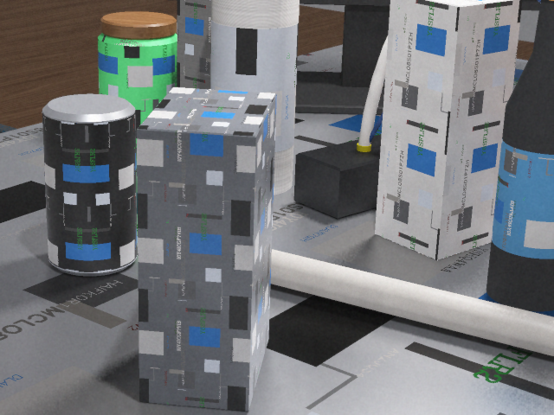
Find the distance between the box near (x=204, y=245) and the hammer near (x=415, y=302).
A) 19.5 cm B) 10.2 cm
A
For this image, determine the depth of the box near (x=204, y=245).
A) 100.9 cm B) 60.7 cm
B
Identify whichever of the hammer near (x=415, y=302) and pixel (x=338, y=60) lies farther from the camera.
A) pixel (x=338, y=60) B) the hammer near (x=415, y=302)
A
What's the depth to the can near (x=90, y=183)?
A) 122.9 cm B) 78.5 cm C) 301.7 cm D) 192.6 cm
B
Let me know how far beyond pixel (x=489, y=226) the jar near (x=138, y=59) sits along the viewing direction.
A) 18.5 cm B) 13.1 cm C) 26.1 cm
A
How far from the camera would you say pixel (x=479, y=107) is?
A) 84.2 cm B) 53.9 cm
A
